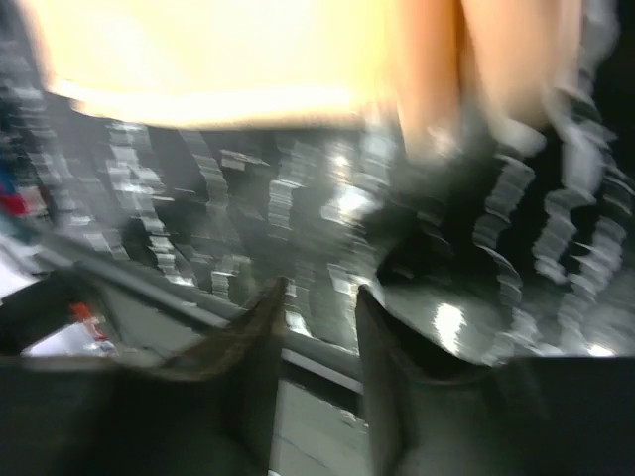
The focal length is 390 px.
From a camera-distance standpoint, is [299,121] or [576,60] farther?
[299,121]

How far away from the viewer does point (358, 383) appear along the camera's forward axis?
0.189m

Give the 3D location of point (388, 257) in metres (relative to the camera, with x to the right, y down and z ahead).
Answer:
(0.024, 0.005, 0.140)

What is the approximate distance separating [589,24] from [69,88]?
0.269m

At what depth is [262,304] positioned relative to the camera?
0.397ft

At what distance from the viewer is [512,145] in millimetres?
98

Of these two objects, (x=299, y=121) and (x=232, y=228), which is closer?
(x=299, y=121)

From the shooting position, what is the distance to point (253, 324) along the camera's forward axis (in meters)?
0.104

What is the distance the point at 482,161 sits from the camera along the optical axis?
0.105 m

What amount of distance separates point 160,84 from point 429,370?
171 mm

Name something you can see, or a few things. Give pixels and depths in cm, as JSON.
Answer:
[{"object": "napkin", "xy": [209, 51], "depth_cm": 14.6}]

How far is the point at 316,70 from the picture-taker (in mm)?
122

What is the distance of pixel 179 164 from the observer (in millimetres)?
199

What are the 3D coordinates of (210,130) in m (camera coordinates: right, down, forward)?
(-0.049, -0.049, 0.171)

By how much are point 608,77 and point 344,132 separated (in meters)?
0.071

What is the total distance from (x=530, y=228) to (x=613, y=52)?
0.044 meters

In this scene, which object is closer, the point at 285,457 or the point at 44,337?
the point at 285,457

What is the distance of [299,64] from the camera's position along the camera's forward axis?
0.125 m
